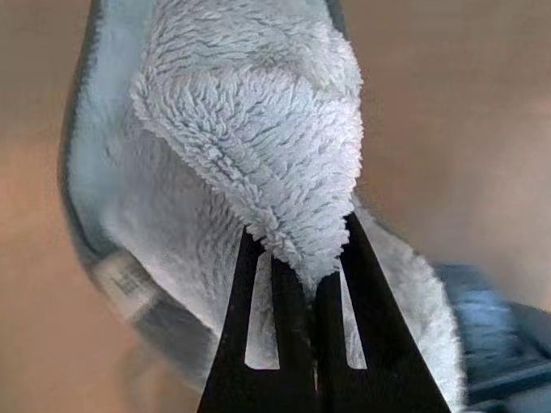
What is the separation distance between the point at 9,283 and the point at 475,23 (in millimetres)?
437

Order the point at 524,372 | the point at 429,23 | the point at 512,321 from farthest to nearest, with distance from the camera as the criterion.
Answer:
the point at 512,321 > the point at 524,372 > the point at 429,23

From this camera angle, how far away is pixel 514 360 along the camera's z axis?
502mm

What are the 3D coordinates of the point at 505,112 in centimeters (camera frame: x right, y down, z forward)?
(20.9, -8.5, 49.3)

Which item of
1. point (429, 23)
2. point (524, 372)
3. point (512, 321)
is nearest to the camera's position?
point (429, 23)

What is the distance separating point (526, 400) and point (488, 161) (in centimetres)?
22.4

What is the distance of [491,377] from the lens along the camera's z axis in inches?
18.77

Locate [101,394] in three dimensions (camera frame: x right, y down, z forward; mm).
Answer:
(-197, 213, 574)

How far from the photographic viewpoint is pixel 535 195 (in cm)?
57.6

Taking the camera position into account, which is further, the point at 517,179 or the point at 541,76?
the point at 517,179

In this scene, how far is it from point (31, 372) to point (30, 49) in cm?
33.7

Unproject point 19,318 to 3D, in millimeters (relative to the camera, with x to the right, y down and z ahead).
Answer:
(-233, 102, 463)

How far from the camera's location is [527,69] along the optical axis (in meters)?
0.469

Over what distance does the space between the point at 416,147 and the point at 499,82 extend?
8.8 cm

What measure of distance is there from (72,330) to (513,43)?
472 millimetres

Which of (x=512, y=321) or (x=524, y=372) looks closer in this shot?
(x=524, y=372)

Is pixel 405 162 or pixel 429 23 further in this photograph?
pixel 405 162

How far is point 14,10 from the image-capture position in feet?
1.035

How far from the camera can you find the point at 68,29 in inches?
13.09

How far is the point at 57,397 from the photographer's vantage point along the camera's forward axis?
55.1 cm

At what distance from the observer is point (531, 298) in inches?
27.62

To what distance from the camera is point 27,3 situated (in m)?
0.316

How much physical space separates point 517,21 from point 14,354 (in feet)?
1.760
